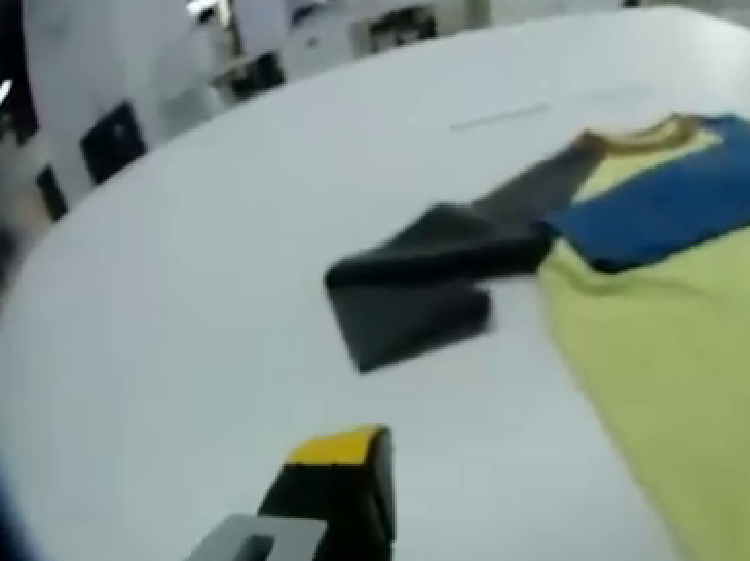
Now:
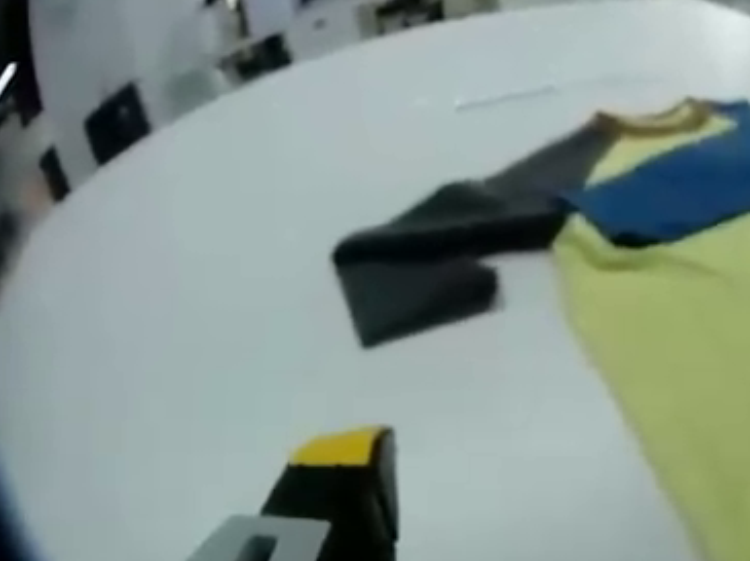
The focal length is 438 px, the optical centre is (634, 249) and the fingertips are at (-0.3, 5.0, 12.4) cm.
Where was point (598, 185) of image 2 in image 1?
[585, 204]
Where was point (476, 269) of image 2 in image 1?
[467, 293]
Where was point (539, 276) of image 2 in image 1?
[527, 300]
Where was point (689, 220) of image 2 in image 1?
[673, 240]
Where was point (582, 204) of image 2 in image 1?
[565, 228]
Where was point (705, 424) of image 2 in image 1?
[694, 443]
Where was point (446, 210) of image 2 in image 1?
[436, 234]
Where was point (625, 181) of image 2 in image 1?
[610, 201]
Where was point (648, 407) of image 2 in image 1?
[636, 427]
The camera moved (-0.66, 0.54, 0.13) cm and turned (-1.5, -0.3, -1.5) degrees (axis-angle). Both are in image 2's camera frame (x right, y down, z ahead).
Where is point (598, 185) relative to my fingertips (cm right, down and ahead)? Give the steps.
In image 1: (585, 204)
Lens distortion: small
Without the rotation = (585, 204) rotated by (1.5, 0.3, 1.5) degrees = (589, 191)
Parallax in x = 589 - 598 = -9 px, too small to triangulate
Depth by eye ~ 34.2 cm
Right of the camera = (x - centre x) * depth / focal length = (598 - 634) * 34.2 / 438 = -2.8 cm
Down from the camera = (y - centre y) * depth / focal length = (185 - 249) * 34.2 / 438 = -5.0 cm
Offset = (right, down, depth) - fingertips = (-2.8, -5.0, 34.2) - (-0.3, 5.0, 12.4) = (-2.5, -10.0, 21.8) cm
Between the fingers? no
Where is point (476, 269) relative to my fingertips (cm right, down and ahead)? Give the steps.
In image 1: (467, 293)
Lens distortion: small
Without the rotation = (467, 293) rotated by (1.5, 0.3, 1.5) degrees = (469, 277)
Parallax in y = 277 - 269 = 8 px, too small to triangulate
Depth by eye ~ 26.6 cm
Right of the camera ~ -10.1 cm
Down from the camera ~ 1.3 cm
Offset = (right, down, depth) - fingertips = (-10.1, 1.3, 26.6) - (-0.3, 5.0, 12.4) = (-9.8, -3.7, 14.2) cm
Between the fingers? no
